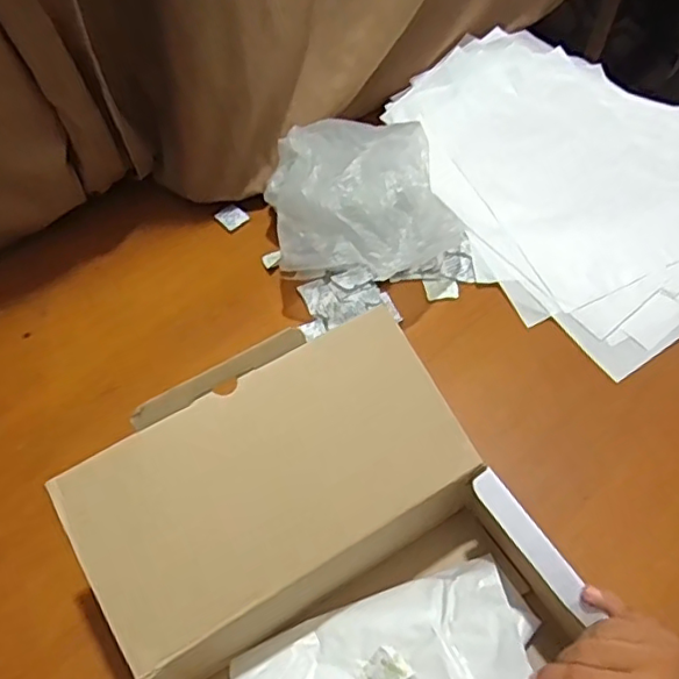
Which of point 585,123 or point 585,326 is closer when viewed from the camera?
point 585,326

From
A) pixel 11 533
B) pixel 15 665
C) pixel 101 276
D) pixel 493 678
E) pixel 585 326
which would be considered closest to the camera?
pixel 493 678

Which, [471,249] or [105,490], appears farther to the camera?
[471,249]

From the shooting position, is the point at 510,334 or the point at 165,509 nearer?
the point at 165,509

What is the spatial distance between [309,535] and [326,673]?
0.103 m

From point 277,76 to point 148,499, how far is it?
1.479ft

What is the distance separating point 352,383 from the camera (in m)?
0.494

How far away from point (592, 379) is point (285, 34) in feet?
1.489

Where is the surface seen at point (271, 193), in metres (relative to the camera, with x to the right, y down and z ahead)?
(-0.072, -0.155, 0.695)

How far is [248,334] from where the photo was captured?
0.674m

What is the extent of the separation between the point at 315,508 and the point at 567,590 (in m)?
0.182

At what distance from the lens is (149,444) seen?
0.459 meters

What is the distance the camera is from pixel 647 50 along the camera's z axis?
5.196 ft

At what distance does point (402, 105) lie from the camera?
788 mm

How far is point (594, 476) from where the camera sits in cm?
60.0

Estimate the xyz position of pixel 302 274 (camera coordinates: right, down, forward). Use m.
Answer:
(-0.036, -0.063, 0.638)

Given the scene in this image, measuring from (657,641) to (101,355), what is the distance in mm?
535

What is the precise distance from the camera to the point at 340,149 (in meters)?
0.639

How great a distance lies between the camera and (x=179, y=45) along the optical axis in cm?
59.0

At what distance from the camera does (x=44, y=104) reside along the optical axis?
1.980 ft

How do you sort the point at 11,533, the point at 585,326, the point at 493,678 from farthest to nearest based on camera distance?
the point at 585,326 → the point at 11,533 → the point at 493,678

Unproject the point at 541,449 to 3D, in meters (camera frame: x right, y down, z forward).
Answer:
(0.192, 0.104, 0.622)

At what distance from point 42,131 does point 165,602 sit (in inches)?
17.56
